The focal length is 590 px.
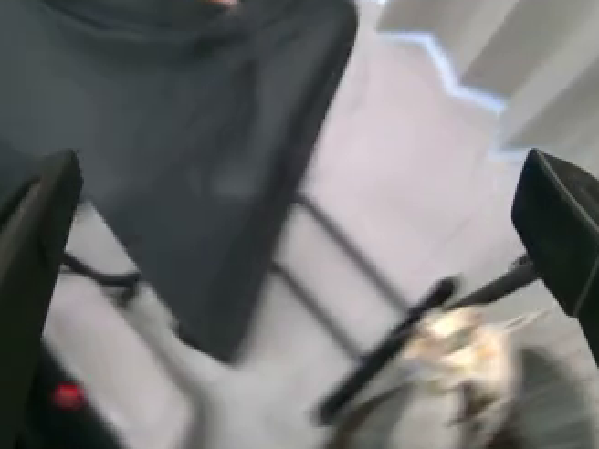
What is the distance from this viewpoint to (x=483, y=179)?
1355mm

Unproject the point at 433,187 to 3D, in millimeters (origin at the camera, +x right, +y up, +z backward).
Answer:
(290, 83, -1320)

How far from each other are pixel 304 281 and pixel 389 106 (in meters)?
0.48

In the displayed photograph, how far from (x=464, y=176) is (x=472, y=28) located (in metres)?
0.33

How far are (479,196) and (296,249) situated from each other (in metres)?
0.44

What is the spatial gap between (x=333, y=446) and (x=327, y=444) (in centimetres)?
4.3

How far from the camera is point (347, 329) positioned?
3.778 ft

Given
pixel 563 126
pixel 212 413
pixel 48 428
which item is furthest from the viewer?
pixel 563 126

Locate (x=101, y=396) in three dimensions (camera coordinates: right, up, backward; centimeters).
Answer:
(-26.2, -22.7, -77.7)

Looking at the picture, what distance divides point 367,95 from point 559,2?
429 millimetres

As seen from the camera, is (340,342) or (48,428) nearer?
(48,428)

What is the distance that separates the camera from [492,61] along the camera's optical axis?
4.374ft

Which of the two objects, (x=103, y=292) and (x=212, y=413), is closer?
(x=103, y=292)

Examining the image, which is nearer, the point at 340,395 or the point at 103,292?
the point at 103,292

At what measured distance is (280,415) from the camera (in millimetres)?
1071

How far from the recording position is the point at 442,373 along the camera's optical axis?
26.57 inches

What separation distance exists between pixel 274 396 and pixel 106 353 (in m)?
0.38

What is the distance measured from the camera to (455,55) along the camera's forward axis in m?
1.40

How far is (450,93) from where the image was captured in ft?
4.66

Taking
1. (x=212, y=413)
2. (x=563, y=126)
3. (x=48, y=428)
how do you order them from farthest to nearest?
1. (x=563, y=126)
2. (x=212, y=413)
3. (x=48, y=428)

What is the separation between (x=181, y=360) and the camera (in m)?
1.05

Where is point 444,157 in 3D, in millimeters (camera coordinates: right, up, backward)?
(324, 151, -1356)

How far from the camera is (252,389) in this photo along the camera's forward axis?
42.21 inches
